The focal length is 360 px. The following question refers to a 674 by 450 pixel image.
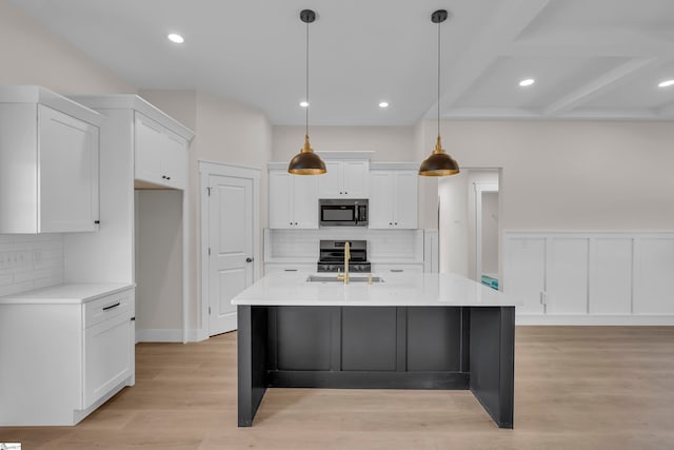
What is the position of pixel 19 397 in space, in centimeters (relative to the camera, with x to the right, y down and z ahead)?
(-211, 115, 237)

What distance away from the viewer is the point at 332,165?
5.23m

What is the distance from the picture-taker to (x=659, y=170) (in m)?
4.92

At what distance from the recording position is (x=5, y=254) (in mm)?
2473

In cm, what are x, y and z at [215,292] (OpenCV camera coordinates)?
(-147, 82, 433)

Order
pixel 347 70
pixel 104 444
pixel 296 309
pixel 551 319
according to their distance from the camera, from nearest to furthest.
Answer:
pixel 104 444, pixel 296 309, pixel 347 70, pixel 551 319

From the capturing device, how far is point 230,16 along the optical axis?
273cm

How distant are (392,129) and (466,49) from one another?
2451mm

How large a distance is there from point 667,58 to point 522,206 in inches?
85.9

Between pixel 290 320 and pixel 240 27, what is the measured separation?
2.42m

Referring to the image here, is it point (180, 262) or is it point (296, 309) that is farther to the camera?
point (180, 262)

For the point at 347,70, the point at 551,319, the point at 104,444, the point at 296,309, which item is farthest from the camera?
the point at 551,319

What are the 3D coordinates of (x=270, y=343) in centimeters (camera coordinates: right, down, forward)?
(-55, 98, 296)

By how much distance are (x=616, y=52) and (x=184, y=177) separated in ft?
14.2

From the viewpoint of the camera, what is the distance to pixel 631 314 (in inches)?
190

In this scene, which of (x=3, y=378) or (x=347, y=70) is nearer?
(x=3, y=378)

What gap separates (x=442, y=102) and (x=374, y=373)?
3297 millimetres

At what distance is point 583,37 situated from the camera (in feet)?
9.43

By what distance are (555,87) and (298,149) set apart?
11.3ft

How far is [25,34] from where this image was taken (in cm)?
271

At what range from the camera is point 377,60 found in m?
3.44

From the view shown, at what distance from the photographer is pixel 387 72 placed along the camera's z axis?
3695mm
